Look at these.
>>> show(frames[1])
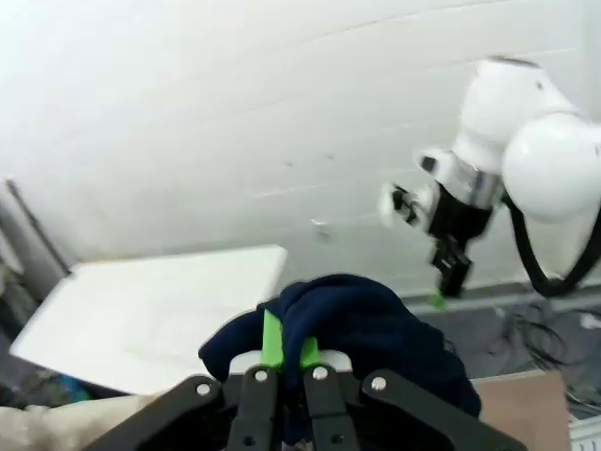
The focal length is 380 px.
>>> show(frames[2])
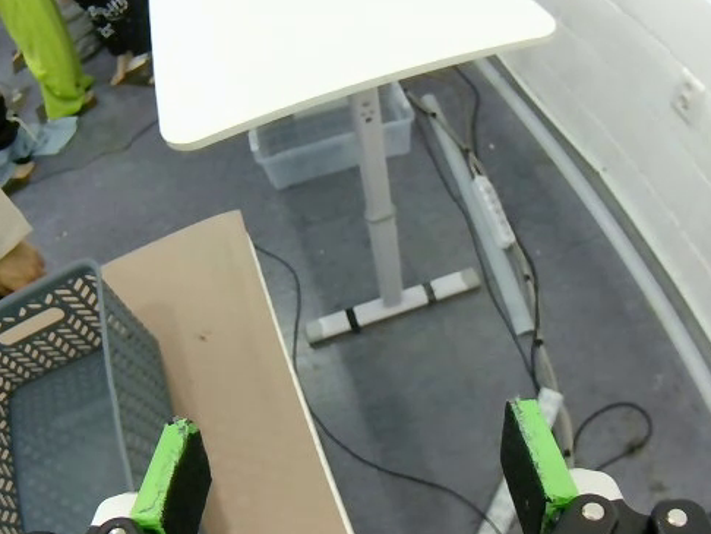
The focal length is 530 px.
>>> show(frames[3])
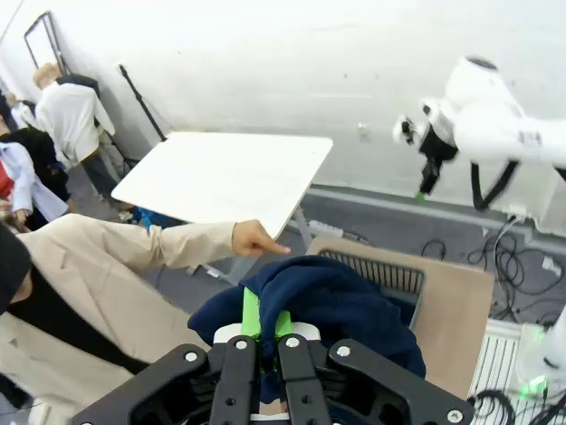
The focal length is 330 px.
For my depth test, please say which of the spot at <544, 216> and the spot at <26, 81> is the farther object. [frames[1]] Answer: Comparing the spot at <544, 216> with the spot at <26, 81>, the object at greater depth is the spot at <26, 81>.
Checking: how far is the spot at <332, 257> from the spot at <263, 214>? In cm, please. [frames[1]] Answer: Measured in 3D, the distance from the spot at <332, 257> to the spot at <263, 214> is 39cm.
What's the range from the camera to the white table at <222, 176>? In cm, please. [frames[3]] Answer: Measured from the camera, the white table at <222, 176> is 146cm away.
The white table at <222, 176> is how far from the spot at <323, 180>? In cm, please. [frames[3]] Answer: distance from the spot at <323, 180> to the white table at <222, 176> is roughly 100cm
